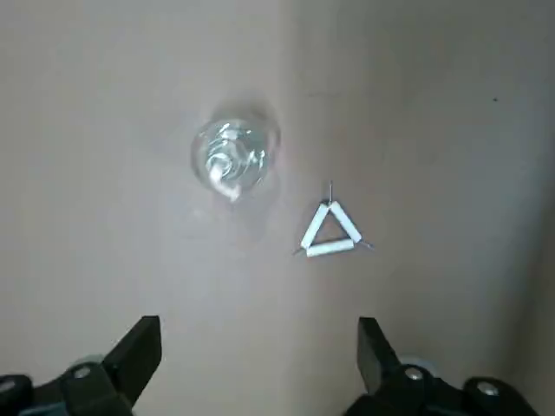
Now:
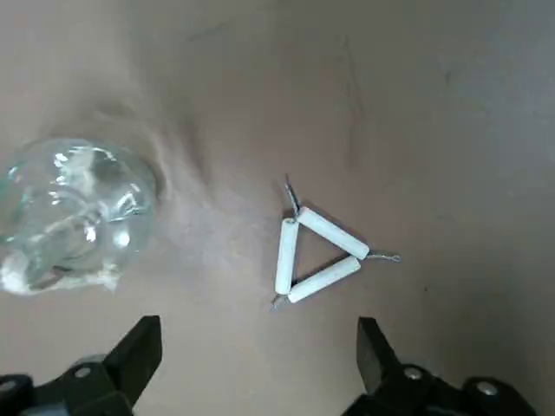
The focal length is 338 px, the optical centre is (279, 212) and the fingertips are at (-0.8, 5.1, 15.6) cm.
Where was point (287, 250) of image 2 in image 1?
[316, 221]
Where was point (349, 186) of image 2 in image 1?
[362, 198]
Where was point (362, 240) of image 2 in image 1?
[359, 231]
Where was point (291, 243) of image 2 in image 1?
[320, 219]
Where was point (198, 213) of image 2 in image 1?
[278, 185]
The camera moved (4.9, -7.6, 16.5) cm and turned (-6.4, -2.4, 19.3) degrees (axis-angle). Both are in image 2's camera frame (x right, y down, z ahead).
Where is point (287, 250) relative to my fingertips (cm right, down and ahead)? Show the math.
In image 1: (316, 221)
Lens distortion: small
Without the rotation = (316, 221) rotated by (6.4, 2.4, -19.3) degrees = (325, 169)
Parallax in y = 169 - 250 = -81 px
Pixels from centre = 169 - 212 = -43 px
Depth = (focal length * move down - pixels from centre * move ahead) / parallax = (338 * (-7.6) - (-43) * 16.5) / (-81) = (-2568.8 - (-709.5)) / (-81) = -1859.3 / (-81) = 23.0 cm
Right of the camera = (x - centre x) * depth / focal length = (287 - 279) * 23.0 / 338 = 0.5 cm
Down from the camera = (y - centre y) * depth / focal length = (250 - 212) * 23.0 / 338 = 2.6 cm
From the fingertips = (right, down, depth) - fingertips = (0.5, 2.6, 23.0) - (-0.8, 5.1, 15.6) = (1.3, -2.5, 7.4) cm
Between the fingers? no
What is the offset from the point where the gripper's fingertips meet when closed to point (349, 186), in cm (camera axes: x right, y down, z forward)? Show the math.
In image 1: (362, 198)
Lens distortion: small
Without the rotation = (362, 198) rotated by (6.4, 2.4, -19.3) degrees = (362, 130)
Parallax in y = 130 - 186 = -56 px
Pixels from centre = 130 - 212 = -82 px
Depth = (focal length * move down - pixels from centre * move ahead) / parallax = (338 * (-7.6) - (-82) * 16.5) / (-56) = (-2568.8 - (-1353)) / (-56) = -1215.8 / (-56) = 21.7 cm
Right of the camera = (x - centre x) * depth / focal length = (349 - 279) * 21.7 / 338 = 4.5 cm
Down from the camera = (y - centre y) * depth / focal length = (186 - 212) * 21.7 / 338 = -1.7 cm
From the fingertips = (right, down, depth) - fingertips = (4.5, -1.7, 21.7) - (-0.8, 5.1, 15.6) = (5.3, -6.8, 6.1) cm
Between the fingers? no
